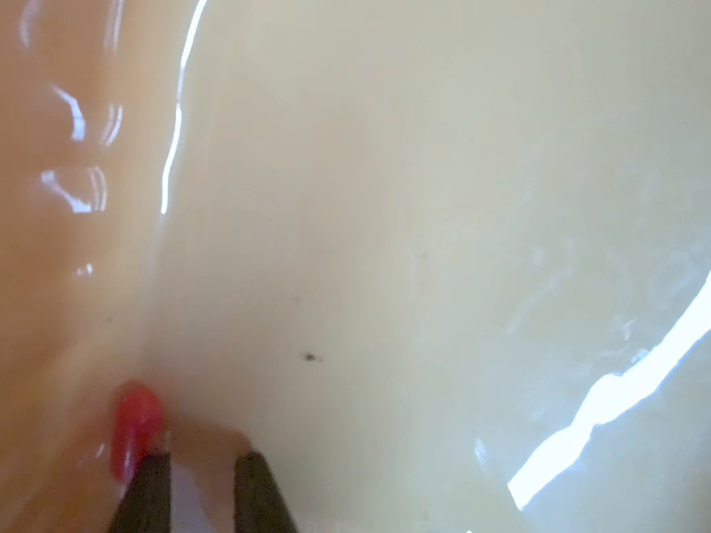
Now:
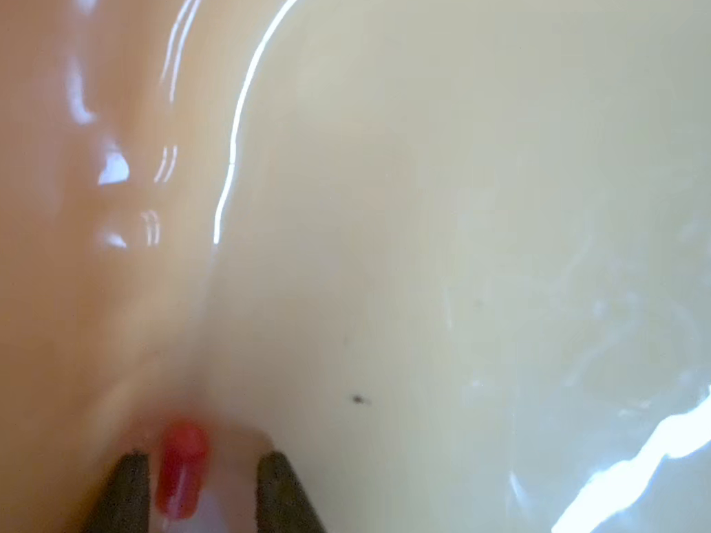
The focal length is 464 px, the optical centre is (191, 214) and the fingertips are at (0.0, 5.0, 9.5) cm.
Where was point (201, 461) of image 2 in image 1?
[152, 422]
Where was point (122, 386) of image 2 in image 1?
[72, 355]
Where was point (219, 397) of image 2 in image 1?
[172, 362]
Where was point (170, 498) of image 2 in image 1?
[124, 463]
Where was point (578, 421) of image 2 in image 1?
[510, 364]
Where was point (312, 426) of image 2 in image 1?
[264, 386]
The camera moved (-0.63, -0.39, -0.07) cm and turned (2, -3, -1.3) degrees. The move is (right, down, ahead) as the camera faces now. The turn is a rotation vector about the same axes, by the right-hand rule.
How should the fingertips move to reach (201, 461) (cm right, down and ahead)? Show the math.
In image 1: (152, 422)
Lens distortion: small
Without the rotation = (152, 422) rotated by (-2, 3, 1.3) degrees = (171, 440)
Shift in x = 171 - 201 = -30 px
Pixels from centre = 171 - 191 = -20 px
Depth = (focal length · move right - pixels from centre · move ahead) / shift = (464 · (-0.63) - (-20) · (-0.07)) / (-30) = (-292.32 - 1.4) / (-30) = -293.72 / (-30) = 9.8 cm
Right of the camera ≈ 0.2 cm
Down from the camera ≈ 4.9 cm
Offset = (right, down, depth) - fingertips = (0.2, 4.9, 9.8) - (0.0, 5.0, 9.5) = (0.2, -0.1, 0.3) cm
If I closed now, would that point be between the fingertips? yes
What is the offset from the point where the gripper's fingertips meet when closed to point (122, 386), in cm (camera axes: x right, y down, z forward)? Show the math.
In image 1: (72, 355)
Lens distortion: small
Without the rotation = (72, 355) rotated by (-2, 3, 1.3) degrees = (93, 369)
Shift in x = 93 - 122 = -29 px
Pixels from centre = 93 - 191 = -98 px
Depth = (focal length · move right - pixels from centre · move ahead) / shift = (464 · (-0.63) - (-98) · (-0.07)) / (-29) = (-292.32 - 6.86) / (-29) = -299.18 / (-29) = 10.3 cm
Right of the camera ≈ -1.5 cm
Down from the camera ≈ 3.6 cm
Offset = (right, down, depth) - fingertips = (-1.5, 3.6, 10.3) - (0.0, 5.0, 9.5) = (-1.5, -1.4, 0.8) cm
If I closed now, would that point be between the fingertips? maybe
